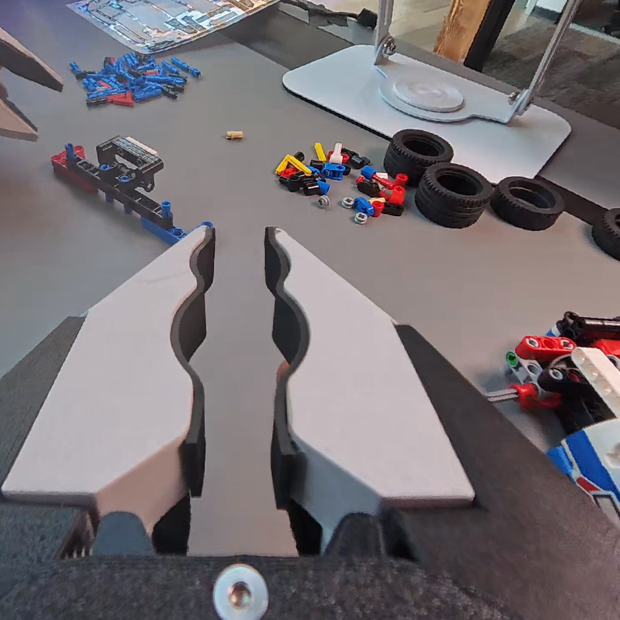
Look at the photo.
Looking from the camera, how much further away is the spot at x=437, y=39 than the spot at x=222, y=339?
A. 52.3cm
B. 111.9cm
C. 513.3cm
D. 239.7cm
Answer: D.
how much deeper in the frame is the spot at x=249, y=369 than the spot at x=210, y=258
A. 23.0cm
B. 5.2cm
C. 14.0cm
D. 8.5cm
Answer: D.
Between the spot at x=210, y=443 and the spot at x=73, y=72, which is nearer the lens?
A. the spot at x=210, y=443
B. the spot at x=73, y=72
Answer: A.
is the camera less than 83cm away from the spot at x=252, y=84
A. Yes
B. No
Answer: A.
